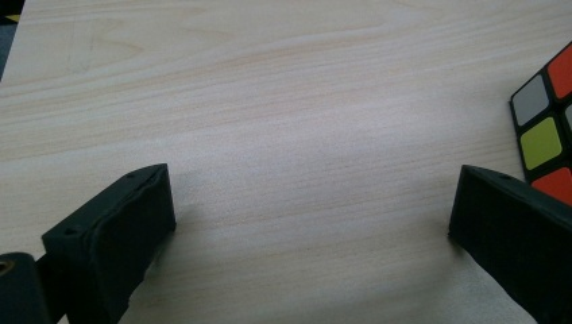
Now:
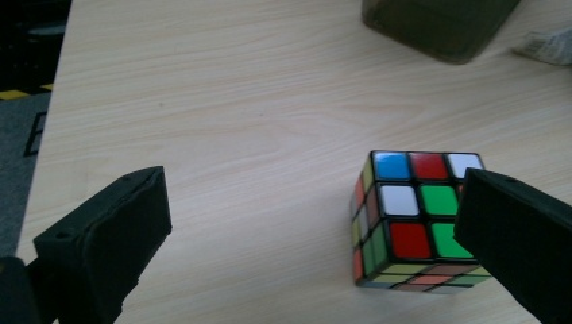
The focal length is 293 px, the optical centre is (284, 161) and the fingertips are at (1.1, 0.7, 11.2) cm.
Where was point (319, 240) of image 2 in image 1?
[461, 157]
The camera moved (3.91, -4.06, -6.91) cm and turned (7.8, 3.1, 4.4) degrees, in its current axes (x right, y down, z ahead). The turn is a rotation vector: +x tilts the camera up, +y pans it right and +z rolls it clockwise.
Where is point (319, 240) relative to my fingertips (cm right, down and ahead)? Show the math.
In image 1: (461, 157)
Lens distortion: small
With the camera's turn undone = (461, 157) rotated by (-7.8, -3.1, -4.4) degrees = (441, 184)
Parallax in x = 441 - 319 = 122 px
Pixels from centre = 441 - 284 = 157 px
Depth = (focal length * move right - pixels from centre * move ahead) / parallax = (293 * 3.91 - 157 * (-6.91)) / 122 = (1145.63 - (-1084.87)) / 122 = 2230.5 / 122 = 18.3 cm
Right of the camera = (x - centre x) * depth / focal length = (319 - 284) * 18.3 / 293 = 2.2 cm
Down from the camera = (y - centre y) * depth / focal length = (240 - 161) * 18.3 / 293 = 4.9 cm
Offset = (right, down, depth) - fingertips = (2.2, 4.9, 18.3) - (1.1, 0.7, 11.2) = (1.1, 4.2, 7.1) cm
Between the fingers? no
